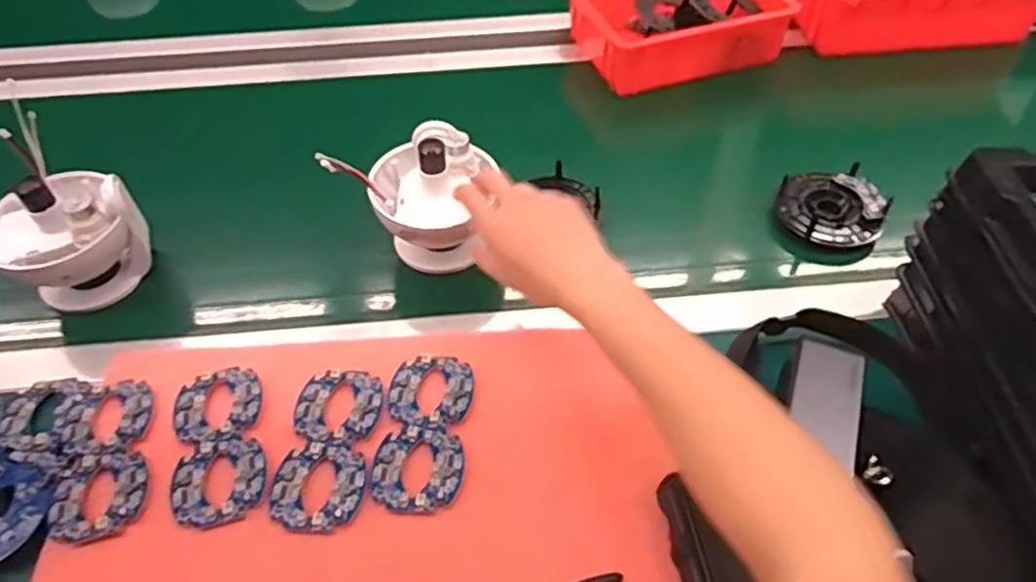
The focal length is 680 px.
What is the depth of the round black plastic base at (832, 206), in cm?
66.5
